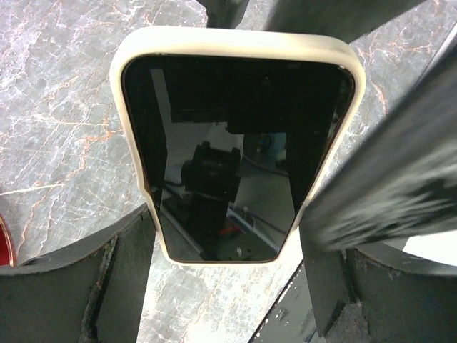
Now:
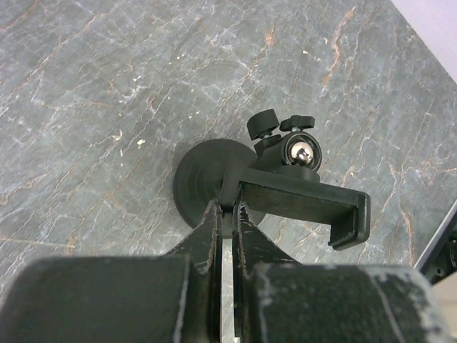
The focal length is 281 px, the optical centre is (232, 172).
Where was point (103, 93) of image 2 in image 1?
[109, 15]
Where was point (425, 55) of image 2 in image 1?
out of view
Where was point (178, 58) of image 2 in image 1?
out of view
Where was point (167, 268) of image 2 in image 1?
on the gripper
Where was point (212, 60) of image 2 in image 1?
out of view
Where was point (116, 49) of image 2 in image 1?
out of view
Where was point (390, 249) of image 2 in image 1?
[366, 114]
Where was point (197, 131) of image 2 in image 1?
hidden
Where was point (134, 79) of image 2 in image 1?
[131, 2]
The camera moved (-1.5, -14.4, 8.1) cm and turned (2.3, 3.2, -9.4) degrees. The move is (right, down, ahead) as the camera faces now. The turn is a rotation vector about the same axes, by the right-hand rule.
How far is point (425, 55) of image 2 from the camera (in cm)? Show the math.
Match in image 1: out of view, so can't triangulate
Depth ~ 48.4 cm
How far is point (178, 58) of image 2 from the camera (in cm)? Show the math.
Match in image 1: out of view, so can't triangulate
Depth ~ 33.9 cm
